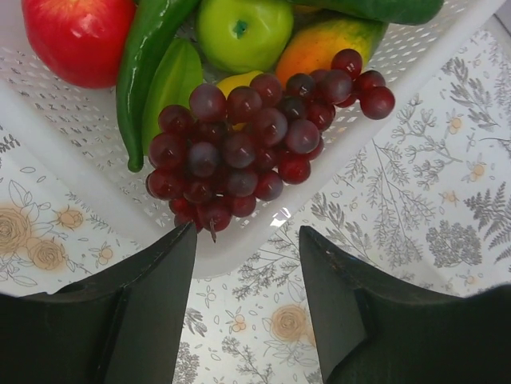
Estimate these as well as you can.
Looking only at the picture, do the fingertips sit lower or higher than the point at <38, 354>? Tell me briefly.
In the picture, the fingertips appear higher than the point at <38, 354>.
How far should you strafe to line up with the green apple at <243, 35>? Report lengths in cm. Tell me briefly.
Roughly 0.3 centimetres left.
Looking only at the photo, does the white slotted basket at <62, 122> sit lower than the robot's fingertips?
No.
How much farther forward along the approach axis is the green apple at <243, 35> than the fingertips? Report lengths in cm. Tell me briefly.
Looks like 14.4 centimetres.
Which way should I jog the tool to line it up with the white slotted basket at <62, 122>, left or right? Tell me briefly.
Going by the photo, left.
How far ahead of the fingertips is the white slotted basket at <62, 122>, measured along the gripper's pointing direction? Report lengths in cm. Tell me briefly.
8.3 centimetres ahead.
